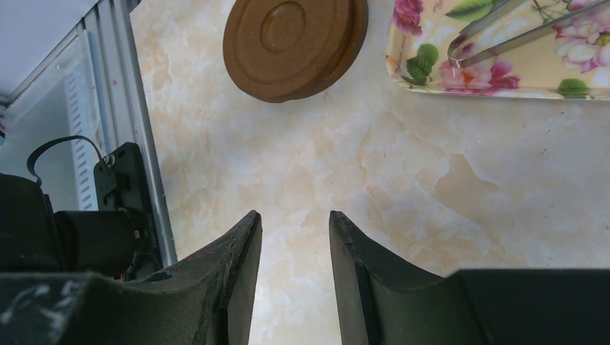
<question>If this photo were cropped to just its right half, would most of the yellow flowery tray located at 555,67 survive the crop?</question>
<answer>yes</answer>
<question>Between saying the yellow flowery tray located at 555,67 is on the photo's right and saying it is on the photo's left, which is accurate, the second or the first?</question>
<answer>the first</answer>
